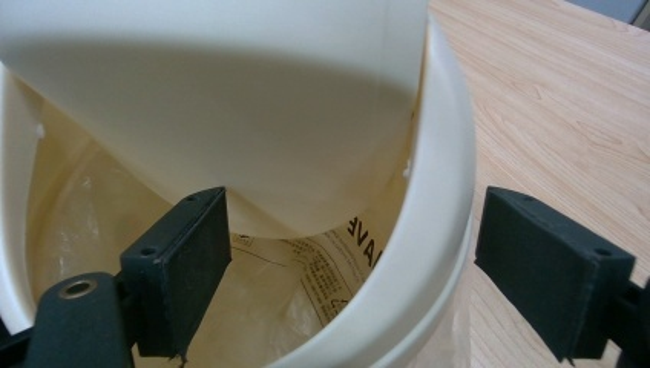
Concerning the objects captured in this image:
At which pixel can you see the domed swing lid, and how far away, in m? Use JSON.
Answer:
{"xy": [229, 98], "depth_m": 0.098}

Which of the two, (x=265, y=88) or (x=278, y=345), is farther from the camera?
(x=278, y=345)

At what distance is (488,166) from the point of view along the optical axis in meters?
0.267

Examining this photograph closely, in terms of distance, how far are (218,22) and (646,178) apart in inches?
12.52

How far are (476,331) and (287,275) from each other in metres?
0.120

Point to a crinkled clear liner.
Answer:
(307, 282)

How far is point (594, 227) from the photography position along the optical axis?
22.8 centimetres

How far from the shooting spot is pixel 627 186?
246 mm

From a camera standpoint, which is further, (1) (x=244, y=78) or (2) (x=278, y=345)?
(2) (x=278, y=345)

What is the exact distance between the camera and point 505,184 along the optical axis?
255mm

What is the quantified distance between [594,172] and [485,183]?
8.5cm

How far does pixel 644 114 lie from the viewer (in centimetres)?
28.9

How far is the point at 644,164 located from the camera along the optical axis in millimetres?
257

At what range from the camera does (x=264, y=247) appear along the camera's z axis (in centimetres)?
23.4

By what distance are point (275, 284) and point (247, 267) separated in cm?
2.3

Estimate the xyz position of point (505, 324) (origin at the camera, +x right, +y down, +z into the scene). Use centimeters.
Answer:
(10.7, 8.3, 19.5)

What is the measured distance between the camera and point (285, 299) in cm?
21.5

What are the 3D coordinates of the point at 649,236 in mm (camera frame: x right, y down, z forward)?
(217, 36, 222)

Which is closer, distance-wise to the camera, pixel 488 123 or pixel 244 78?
pixel 244 78
